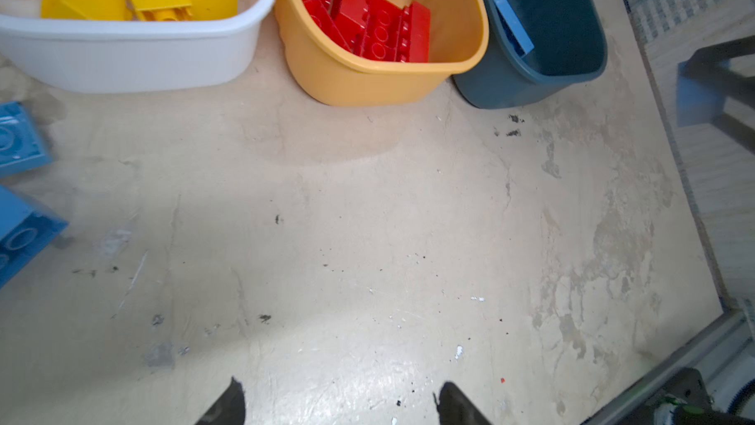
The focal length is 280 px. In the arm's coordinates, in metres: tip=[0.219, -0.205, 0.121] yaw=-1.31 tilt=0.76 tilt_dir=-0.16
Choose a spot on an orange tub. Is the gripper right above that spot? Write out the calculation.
Orange tub: pixel (368, 81)
Where the gripper would land: (288, 347)
Error right in the image ≈ 0.037 m
Error up in the image ≈ 0.164 m
Image right, in the arm's axes = (cos(yaw), sin(yaw)) = (cos(-1.31), sin(-1.31)) = (0.258, -0.966)
Image up, in the arm's axes = (-sin(yaw), cos(yaw)) = (0.966, 0.258)
Move = error right × image right + error up × image up = 0.037 × (0.258, -0.966) + 0.164 × (0.966, 0.258) = (0.168, 0.007) m
Goal = tip + move = (0.219, -0.205) + (0.168, 0.007) = (0.387, -0.198) m
Length of the move = √(0.168² + 0.007²) = 0.168 m
Lined up (within 0.02 m)? 0.168 ≥ 0.02, so no
